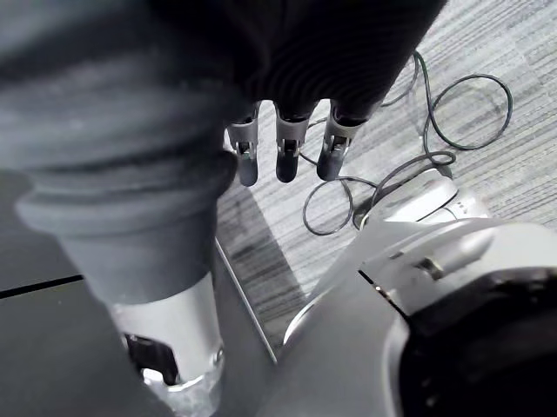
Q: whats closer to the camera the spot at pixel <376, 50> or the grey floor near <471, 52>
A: The spot at pixel <376, 50> is nearer.
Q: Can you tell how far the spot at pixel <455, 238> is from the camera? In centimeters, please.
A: 12.4 cm, roughly.
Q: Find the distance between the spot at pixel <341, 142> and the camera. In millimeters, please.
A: Approximately 131 mm.
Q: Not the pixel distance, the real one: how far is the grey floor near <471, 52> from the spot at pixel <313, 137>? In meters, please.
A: Straight line: 0.316 m.
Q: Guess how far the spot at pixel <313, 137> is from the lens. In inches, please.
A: The depth is 23.4 in.
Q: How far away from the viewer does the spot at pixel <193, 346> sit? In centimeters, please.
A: Maybe 6.4 cm.
